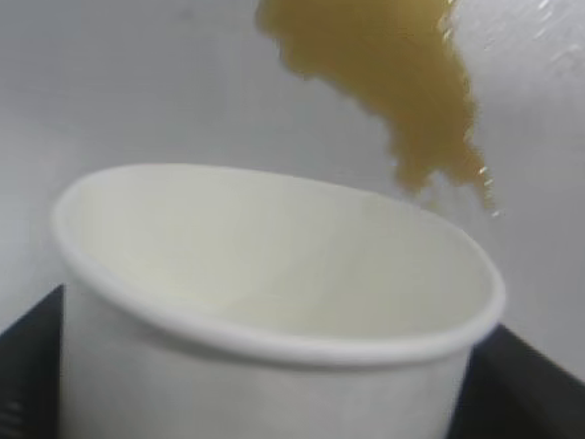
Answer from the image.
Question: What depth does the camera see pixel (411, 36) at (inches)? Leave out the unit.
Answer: 7.3

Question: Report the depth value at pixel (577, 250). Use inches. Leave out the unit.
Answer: 7.3

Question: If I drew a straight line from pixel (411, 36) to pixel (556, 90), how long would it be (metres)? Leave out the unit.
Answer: 0.041

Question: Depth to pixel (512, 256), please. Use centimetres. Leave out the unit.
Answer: 18.5

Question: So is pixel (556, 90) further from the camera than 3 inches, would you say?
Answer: yes

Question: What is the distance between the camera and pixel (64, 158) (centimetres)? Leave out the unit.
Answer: 18.3

